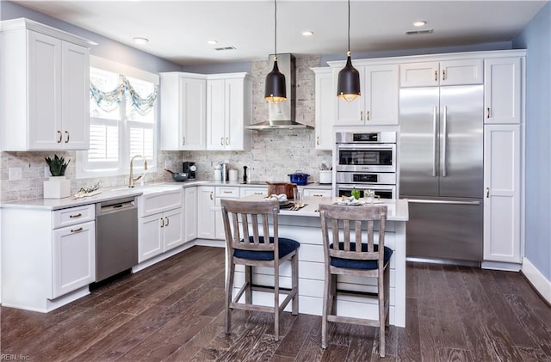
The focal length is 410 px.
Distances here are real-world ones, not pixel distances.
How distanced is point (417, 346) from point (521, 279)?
2.22 m

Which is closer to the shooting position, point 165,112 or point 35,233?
point 35,233

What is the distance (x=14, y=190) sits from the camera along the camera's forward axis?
12.2ft

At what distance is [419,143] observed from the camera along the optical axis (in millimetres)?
4832

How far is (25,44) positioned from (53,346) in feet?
7.99

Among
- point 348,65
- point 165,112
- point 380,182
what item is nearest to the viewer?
point 348,65

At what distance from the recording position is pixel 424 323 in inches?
126

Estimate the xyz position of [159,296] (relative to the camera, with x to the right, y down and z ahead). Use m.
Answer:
(-1.08, 1.08, 3.82)

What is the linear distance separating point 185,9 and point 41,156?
6.58 ft

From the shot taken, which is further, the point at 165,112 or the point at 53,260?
the point at 165,112

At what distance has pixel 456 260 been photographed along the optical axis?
4875mm

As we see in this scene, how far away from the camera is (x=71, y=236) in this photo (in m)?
3.59

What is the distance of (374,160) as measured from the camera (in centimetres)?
498

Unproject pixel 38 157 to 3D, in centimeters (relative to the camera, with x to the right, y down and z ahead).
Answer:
(-230, -23, 397)

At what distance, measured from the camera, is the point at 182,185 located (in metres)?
5.48

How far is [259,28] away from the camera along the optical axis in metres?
4.52

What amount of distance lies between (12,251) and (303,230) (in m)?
2.52

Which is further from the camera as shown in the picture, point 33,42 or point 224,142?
point 224,142

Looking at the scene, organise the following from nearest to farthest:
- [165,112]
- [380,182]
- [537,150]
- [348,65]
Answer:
[348,65], [537,150], [380,182], [165,112]

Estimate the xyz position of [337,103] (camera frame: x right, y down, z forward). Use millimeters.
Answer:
(785, -974, 5148)

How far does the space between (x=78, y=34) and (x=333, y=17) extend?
2.73m

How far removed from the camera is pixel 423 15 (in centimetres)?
407

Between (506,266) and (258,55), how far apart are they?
13.6 feet
